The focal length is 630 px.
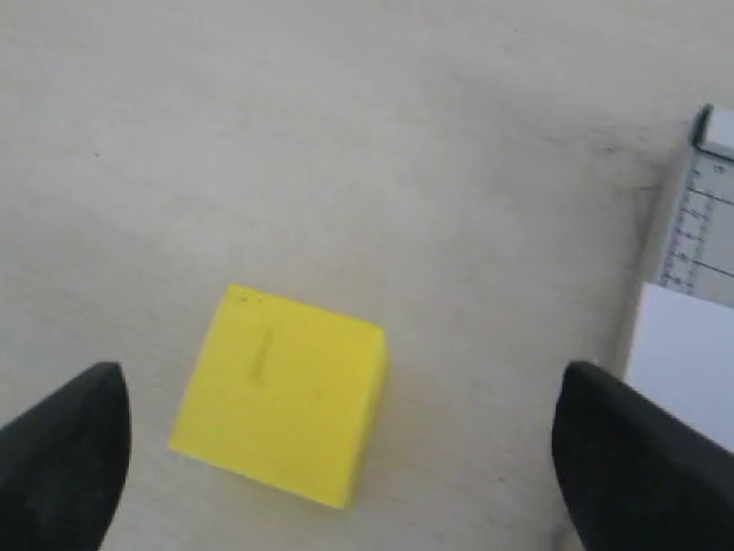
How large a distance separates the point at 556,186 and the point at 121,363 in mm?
219

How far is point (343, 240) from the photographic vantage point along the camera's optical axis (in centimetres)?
30.4

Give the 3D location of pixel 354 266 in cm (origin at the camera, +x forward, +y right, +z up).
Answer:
(29.9, -0.6, 0.4)

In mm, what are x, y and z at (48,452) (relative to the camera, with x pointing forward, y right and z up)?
(88, -44, -24)

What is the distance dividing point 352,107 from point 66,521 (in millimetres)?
268

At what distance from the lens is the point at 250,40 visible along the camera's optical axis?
35.1cm

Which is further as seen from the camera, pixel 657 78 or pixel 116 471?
pixel 657 78

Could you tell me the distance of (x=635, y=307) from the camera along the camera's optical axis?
250 millimetres

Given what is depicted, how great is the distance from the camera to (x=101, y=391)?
10.4 cm

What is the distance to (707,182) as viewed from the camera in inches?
10.17

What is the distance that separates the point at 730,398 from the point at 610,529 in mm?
154

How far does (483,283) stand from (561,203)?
5.5 centimetres

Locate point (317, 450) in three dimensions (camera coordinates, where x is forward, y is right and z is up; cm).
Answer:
(21.1, -1.6, -5.7)

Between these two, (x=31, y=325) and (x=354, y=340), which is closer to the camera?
(x=354, y=340)

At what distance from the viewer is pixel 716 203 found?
255mm

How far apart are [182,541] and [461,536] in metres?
0.111

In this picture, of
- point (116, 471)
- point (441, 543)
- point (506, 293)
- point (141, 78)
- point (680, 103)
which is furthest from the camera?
point (141, 78)

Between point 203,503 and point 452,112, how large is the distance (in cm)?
21.7

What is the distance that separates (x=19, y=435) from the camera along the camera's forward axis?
88 mm

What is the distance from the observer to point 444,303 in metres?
0.289

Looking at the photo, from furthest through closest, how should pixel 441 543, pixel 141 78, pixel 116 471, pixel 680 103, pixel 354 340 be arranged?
pixel 141 78
pixel 680 103
pixel 441 543
pixel 354 340
pixel 116 471

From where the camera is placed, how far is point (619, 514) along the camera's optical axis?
0.100 m
